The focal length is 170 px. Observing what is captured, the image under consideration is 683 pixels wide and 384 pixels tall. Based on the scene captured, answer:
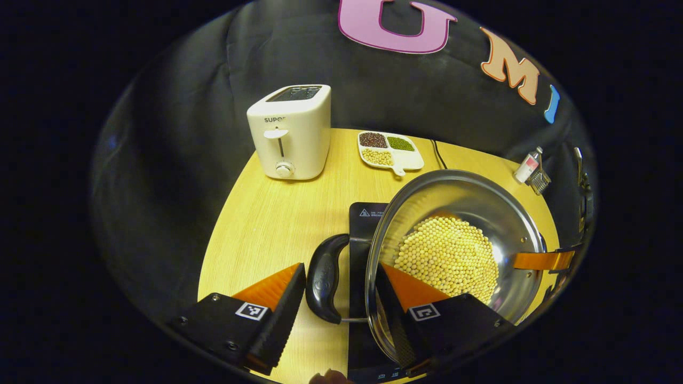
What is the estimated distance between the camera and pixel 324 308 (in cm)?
10.6

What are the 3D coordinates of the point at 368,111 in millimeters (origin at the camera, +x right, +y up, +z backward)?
(75, 281, -437)

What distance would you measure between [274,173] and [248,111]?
0.456ft

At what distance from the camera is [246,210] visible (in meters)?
0.258

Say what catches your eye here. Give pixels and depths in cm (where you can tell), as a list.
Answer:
- wooden table (266, 224): 24.8 cm
- black side handle (324, 277)
- black cooktop (365, 218): 23.2 cm

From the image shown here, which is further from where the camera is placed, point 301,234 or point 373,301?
point 301,234

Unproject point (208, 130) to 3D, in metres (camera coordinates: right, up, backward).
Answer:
(-0.389, 0.215, -0.348)

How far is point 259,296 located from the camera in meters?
0.081

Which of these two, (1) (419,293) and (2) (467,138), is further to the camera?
(2) (467,138)

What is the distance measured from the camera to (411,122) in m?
0.448

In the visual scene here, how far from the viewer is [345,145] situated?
405 millimetres

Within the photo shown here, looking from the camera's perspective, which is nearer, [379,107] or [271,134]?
[271,134]

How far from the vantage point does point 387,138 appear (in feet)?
1.408

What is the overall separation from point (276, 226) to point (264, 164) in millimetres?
130

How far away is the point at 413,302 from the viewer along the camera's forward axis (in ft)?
0.247

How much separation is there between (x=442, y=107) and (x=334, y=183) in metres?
0.419

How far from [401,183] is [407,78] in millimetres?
332

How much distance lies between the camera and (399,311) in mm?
71
